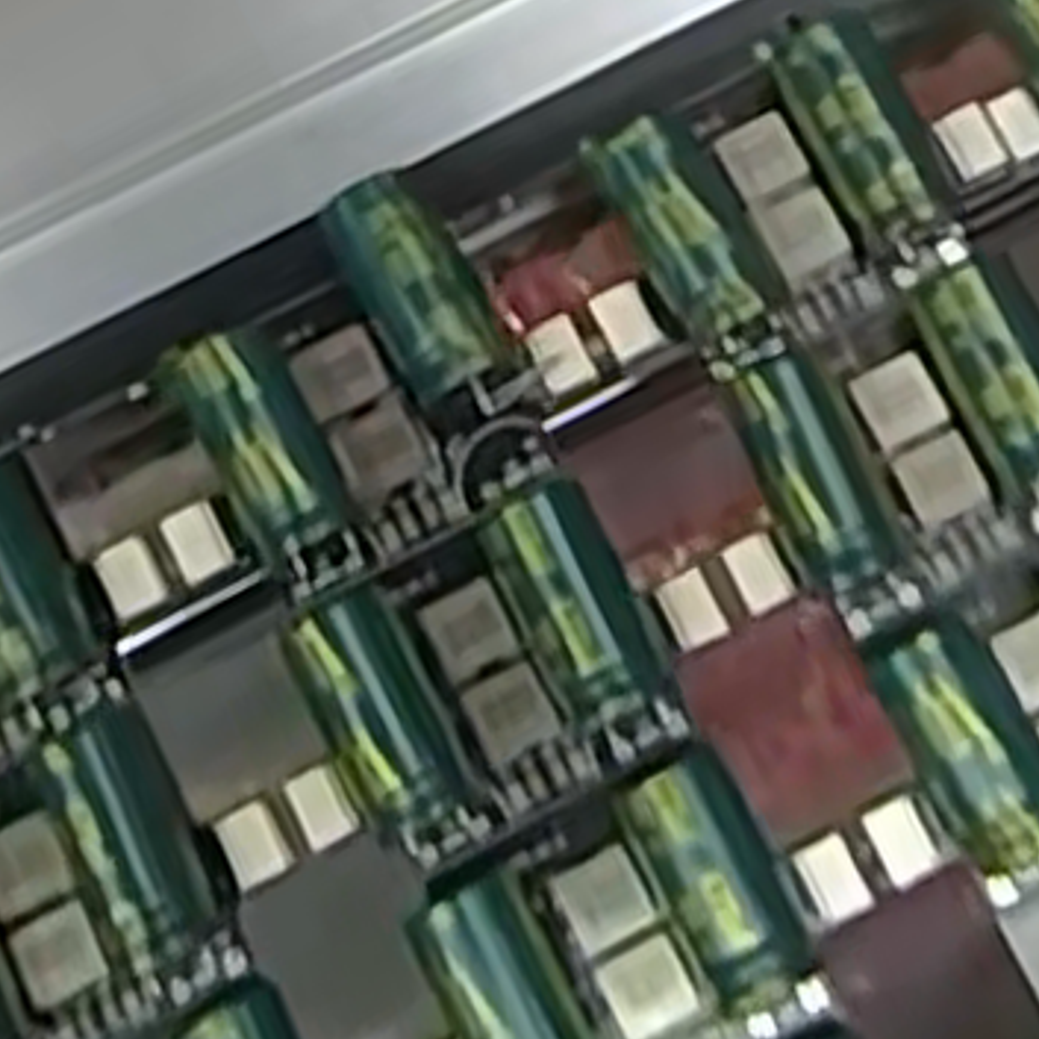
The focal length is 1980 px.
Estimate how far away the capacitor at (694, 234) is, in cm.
17.8
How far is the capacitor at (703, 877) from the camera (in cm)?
16.5
